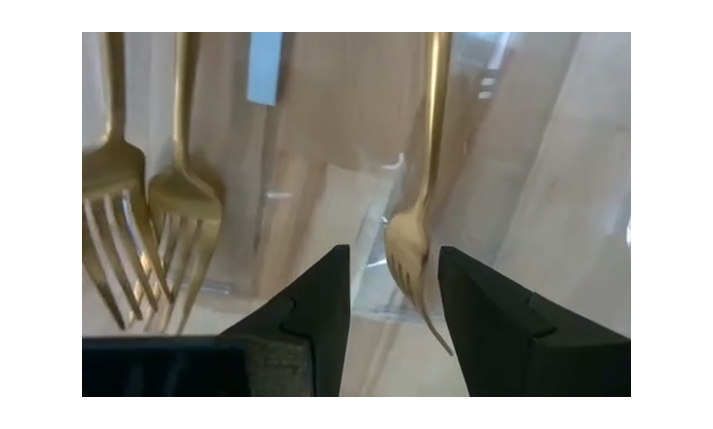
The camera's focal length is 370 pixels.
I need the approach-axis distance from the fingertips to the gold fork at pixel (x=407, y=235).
The approach depth from the fingertips to the gold fork at pixel (x=407, y=235) is about 2.7 centimeters.
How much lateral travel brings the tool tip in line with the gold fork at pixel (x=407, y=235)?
With respect to the gripper tips, the lateral displacement of the gold fork at pixel (x=407, y=235) is 0.6 centimeters to the right.
